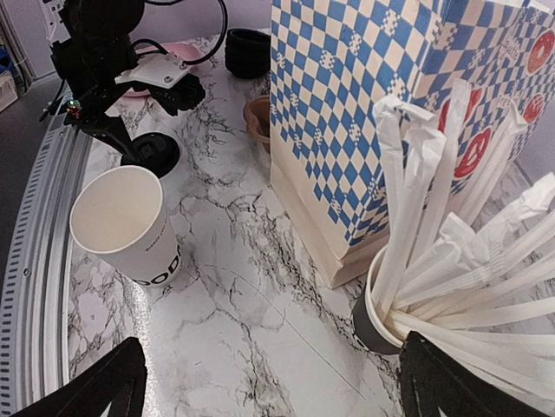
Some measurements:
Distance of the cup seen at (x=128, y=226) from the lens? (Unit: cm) That's 26.9 centimeters.
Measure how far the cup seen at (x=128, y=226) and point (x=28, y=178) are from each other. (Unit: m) roughly 0.311 meters
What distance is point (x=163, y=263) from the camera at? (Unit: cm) 25.5 centimeters.
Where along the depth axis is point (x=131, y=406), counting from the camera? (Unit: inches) About 3.1 inches.
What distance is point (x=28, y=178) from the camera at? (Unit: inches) Approximately 15.5 inches.
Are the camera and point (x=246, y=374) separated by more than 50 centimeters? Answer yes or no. no
